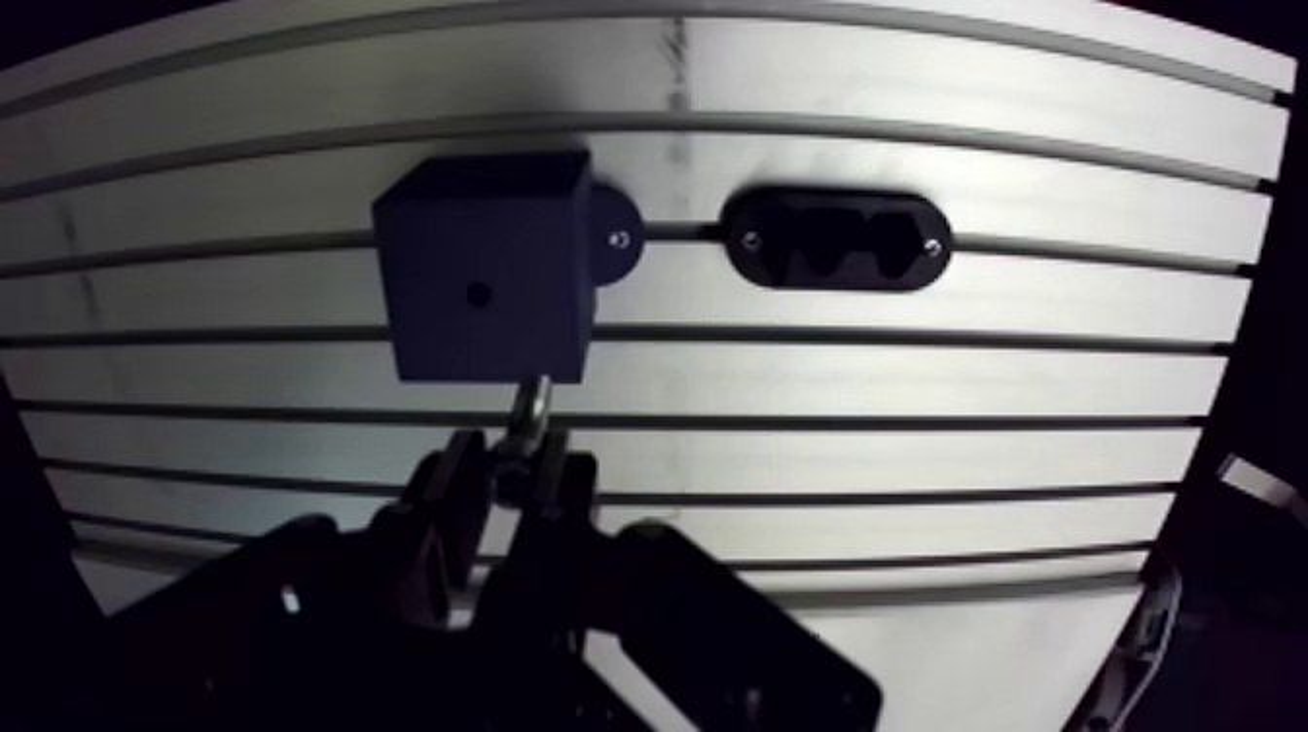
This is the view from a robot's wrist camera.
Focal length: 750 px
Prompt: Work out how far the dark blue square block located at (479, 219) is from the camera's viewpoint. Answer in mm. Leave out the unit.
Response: 254

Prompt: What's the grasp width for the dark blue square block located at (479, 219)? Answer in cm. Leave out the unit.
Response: 7.8

